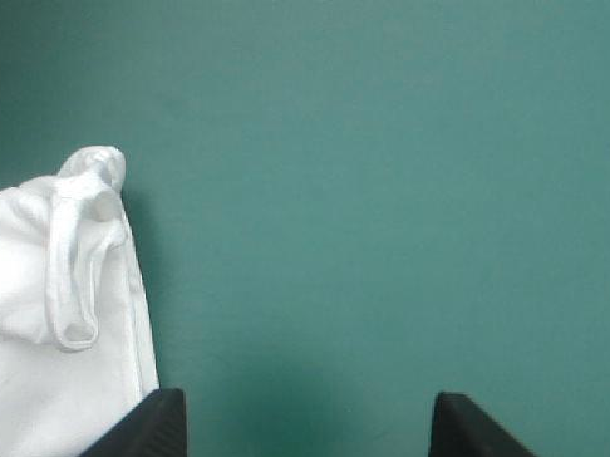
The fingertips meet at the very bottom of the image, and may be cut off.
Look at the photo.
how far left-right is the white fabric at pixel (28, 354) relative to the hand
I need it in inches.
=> 4.8in to the left
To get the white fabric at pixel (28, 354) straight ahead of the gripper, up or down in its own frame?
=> down
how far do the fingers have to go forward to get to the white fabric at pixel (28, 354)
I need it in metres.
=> 0.141m
